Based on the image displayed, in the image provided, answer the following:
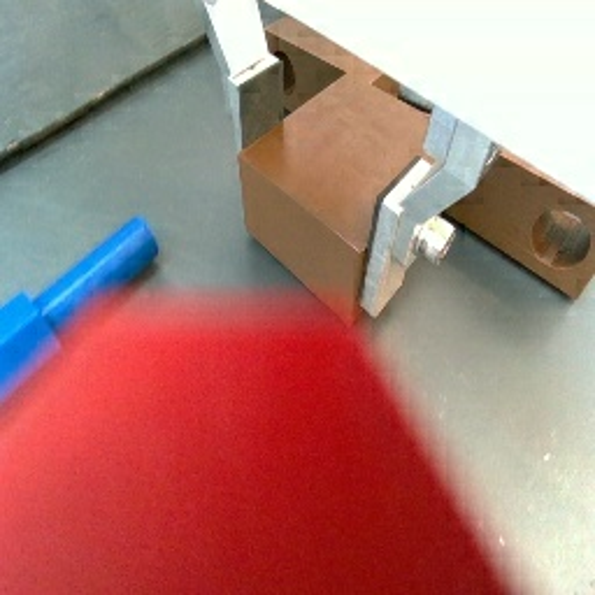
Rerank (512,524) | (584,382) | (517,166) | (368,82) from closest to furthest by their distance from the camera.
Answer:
1. (512,524)
2. (584,382)
3. (517,166)
4. (368,82)

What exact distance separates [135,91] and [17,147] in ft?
0.241

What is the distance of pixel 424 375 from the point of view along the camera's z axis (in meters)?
0.130

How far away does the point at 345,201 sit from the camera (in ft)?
0.456

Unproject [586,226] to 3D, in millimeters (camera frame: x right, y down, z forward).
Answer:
(119, -22, 144)

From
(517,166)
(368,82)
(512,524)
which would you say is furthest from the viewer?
(368,82)

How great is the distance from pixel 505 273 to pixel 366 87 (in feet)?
0.304

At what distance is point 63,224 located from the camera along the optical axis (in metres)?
0.171

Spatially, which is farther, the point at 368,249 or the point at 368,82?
the point at 368,82

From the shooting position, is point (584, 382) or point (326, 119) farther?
point (326, 119)

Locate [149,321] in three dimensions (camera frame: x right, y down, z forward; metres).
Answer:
(-0.055, 0.006, 0.143)

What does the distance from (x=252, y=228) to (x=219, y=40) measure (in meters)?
0.056

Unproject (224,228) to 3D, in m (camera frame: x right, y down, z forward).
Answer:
(-0.031, -0.025, 0.169)

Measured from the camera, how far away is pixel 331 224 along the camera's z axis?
13.3 centimetres

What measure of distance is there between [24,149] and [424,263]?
21.6 cm

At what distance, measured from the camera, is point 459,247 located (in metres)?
0.163

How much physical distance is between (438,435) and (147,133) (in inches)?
7.53

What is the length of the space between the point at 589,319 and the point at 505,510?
0.076m

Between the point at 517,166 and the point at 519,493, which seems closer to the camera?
the point at 519,493

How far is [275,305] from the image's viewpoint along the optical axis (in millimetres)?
147

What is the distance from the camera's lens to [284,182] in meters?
0.145

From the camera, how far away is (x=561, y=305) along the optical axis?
14.6cm

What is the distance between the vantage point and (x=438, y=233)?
111mm
